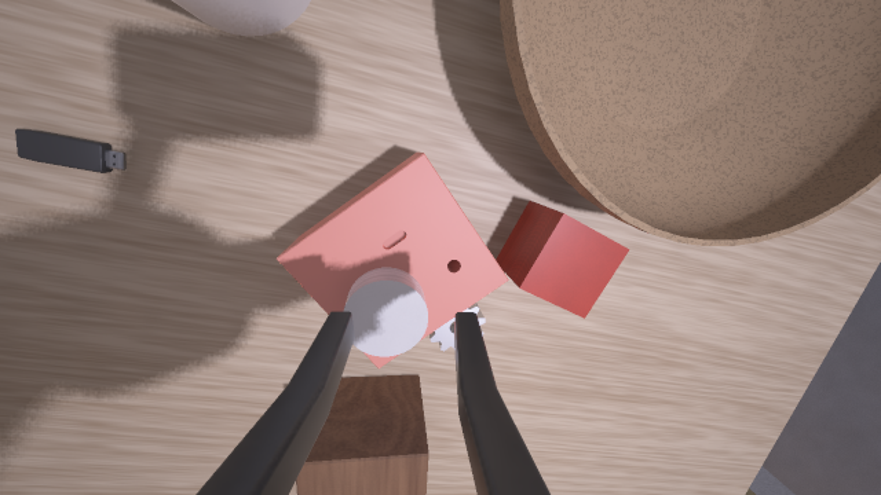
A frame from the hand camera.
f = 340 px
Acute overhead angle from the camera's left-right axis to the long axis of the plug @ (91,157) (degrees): 12 deg
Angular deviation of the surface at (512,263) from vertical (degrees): 0 deg
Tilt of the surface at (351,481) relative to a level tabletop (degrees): 0 deg
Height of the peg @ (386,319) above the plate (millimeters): 15 millimeters
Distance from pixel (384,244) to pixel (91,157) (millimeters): 136 millimeters
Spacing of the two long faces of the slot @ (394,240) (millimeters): 4 millimeters
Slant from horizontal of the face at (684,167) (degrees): 33 deg
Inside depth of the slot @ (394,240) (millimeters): 3 millimeters
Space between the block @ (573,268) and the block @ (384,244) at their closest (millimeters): 6 millimeters
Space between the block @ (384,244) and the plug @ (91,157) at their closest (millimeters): 80 millimeters
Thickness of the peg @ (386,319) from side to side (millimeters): 35 millimeters
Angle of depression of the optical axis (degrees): 72 deg
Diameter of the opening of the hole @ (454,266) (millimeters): 6 millimeters
